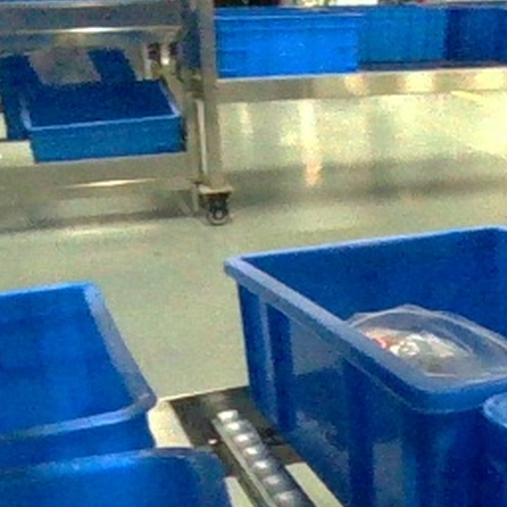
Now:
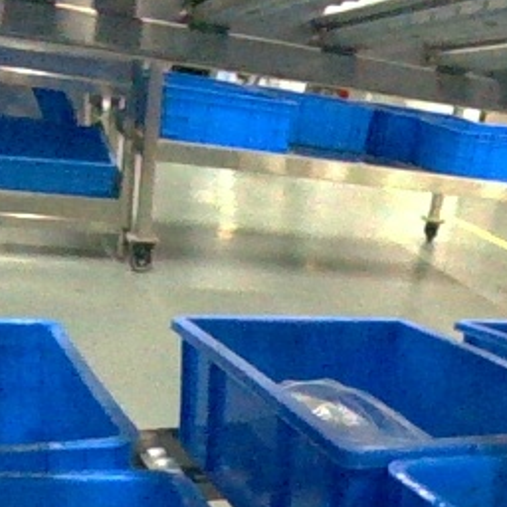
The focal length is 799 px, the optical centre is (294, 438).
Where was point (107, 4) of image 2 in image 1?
out of view
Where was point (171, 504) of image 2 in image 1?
[182, 490]
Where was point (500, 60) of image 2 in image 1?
out of view
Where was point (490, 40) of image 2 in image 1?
out of view
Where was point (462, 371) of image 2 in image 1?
out of view
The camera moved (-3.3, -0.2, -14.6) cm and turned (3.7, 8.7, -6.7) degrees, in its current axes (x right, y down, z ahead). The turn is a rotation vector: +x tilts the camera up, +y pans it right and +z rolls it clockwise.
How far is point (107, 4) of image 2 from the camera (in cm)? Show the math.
In image 1: out of view, so can't triangulate
Depth by eye ≈ 77.1 cm
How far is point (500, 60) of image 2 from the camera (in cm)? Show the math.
In image 1: out of view, so can't triangulate
Depth by eye ≈ 86.2 cm
